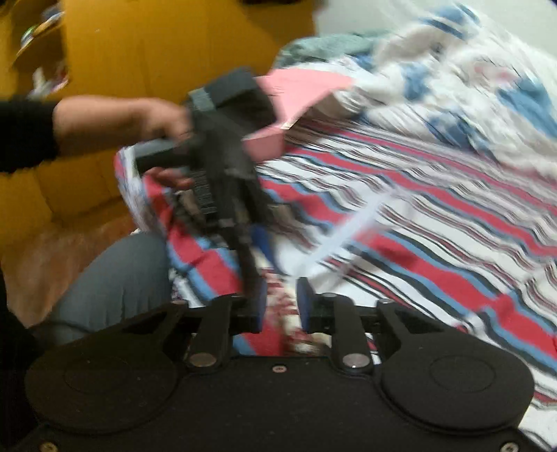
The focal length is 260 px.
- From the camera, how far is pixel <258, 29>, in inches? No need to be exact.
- Maybe 49 in.
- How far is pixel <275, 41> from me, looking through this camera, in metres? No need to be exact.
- Roughly 1.35 m.
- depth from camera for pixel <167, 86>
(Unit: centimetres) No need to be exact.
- Approximately 116 cm.
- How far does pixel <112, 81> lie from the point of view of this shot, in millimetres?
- Pixel <112, 81> sits about 973 mm away.
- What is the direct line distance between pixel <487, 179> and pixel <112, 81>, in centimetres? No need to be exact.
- That's roughly 153 cm.
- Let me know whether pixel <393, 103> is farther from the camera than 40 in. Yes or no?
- No.
